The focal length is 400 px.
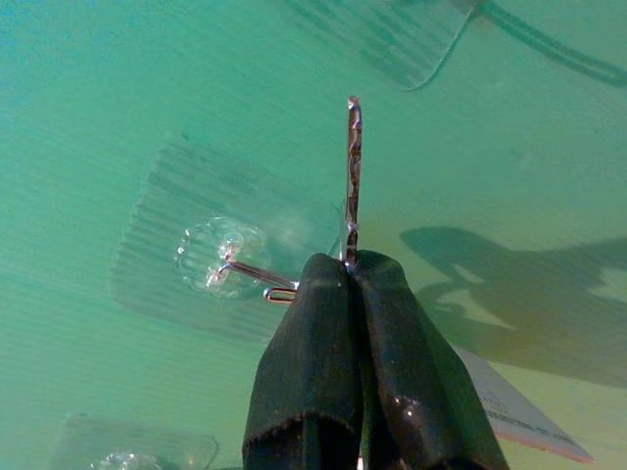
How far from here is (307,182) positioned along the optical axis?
0.11 meters

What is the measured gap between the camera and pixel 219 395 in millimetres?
147

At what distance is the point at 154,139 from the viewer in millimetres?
99

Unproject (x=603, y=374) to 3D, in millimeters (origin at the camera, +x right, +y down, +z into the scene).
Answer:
(136, 66, 189)

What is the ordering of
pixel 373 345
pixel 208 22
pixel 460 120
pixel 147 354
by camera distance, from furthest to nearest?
pixel 147 354 → pixel 460 120 → pixel 208 22 → pixel 373 345

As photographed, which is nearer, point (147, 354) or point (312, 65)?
point (312, 65)

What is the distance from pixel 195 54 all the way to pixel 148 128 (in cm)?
2.1

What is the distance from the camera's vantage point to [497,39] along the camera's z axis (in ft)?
0.33

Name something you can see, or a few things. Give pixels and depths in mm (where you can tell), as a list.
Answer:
- thin silver metal key (352, 176): 108 mm
- white tag (509, 405)

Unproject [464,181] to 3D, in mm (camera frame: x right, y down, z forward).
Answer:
(44, -16, 120)

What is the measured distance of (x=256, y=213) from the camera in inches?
4.46

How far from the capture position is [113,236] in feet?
0.36

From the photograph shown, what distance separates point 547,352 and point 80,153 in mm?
187

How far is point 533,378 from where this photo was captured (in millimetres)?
179

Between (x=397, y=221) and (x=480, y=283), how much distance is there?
0.04m

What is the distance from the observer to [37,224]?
103 mm

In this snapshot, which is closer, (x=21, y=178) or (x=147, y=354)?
(x=21, y=178)

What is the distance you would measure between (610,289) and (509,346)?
45 mm
